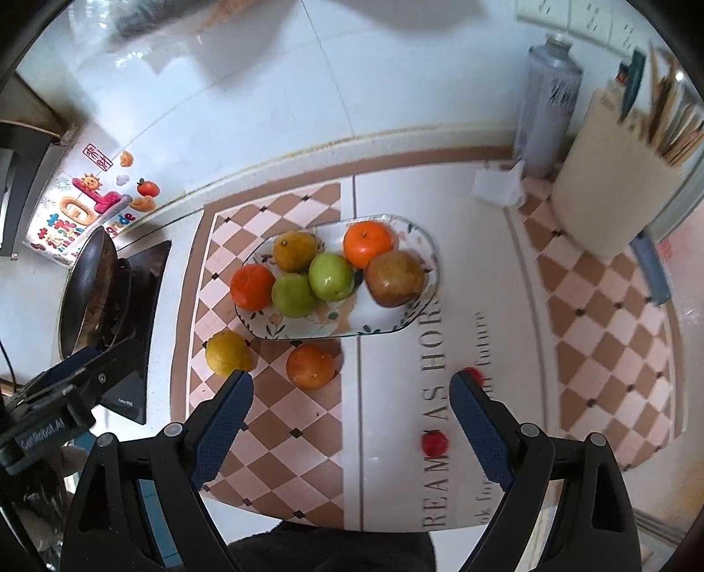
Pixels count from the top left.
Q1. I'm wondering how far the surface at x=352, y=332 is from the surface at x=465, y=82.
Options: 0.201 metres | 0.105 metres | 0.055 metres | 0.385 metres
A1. 0.385 metres

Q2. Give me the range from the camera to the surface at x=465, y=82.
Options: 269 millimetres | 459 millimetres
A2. 269 millimetres

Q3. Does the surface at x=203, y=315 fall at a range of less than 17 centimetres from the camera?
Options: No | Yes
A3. No

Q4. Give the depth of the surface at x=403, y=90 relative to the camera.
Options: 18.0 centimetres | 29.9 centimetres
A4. 29.9 centimetres

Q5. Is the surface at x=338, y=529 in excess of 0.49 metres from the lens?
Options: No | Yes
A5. No

